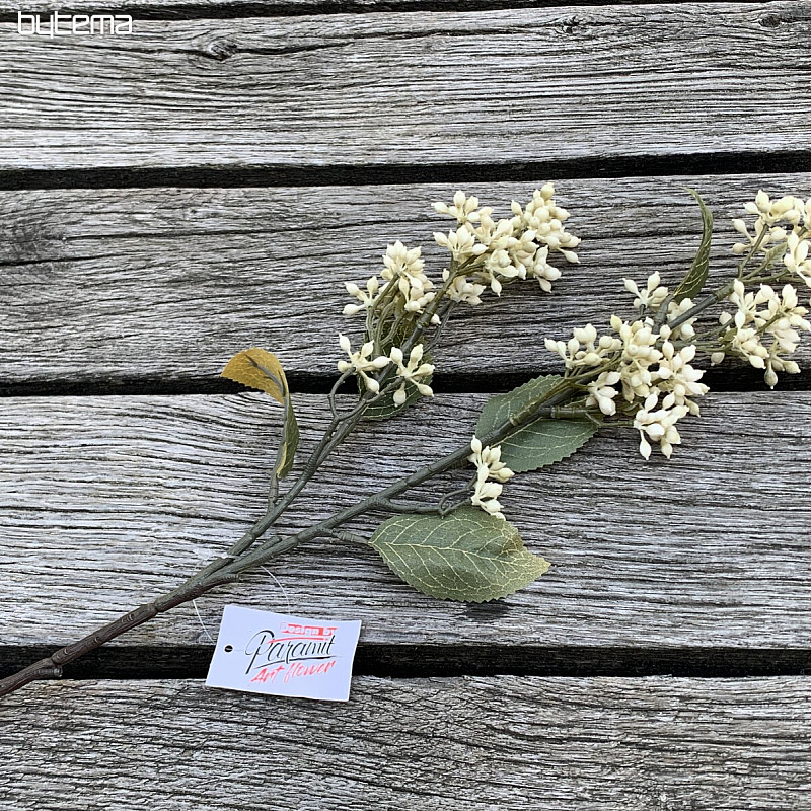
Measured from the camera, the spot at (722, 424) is twenty inches away.
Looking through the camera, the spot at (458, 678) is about eighteen inches away.
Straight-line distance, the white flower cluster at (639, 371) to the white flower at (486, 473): three inches.
